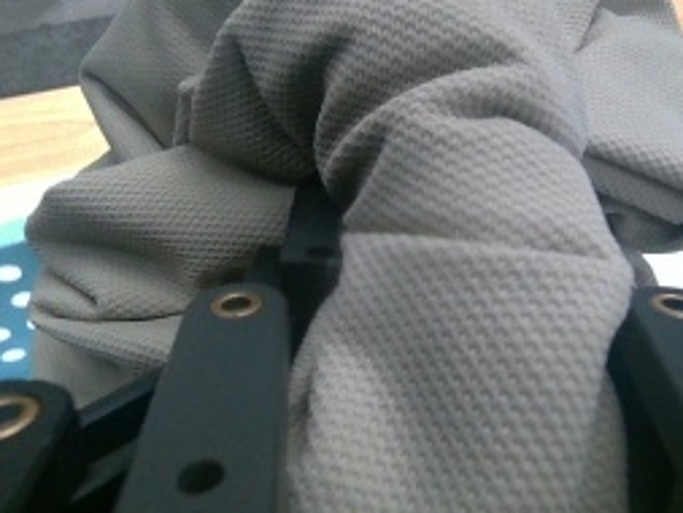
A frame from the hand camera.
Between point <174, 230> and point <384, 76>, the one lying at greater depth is point <174, 230>.
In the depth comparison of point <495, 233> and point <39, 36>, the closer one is point <495, 233>.
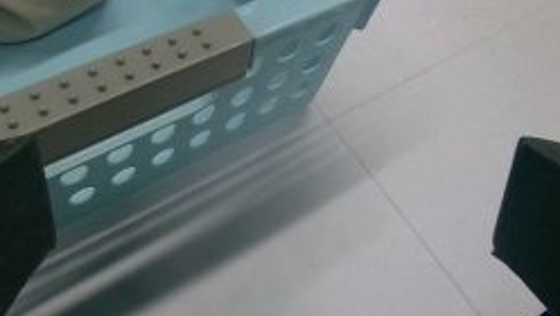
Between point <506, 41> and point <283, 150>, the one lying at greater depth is point <506, 41>.
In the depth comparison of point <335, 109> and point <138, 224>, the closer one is point <138, 224>.
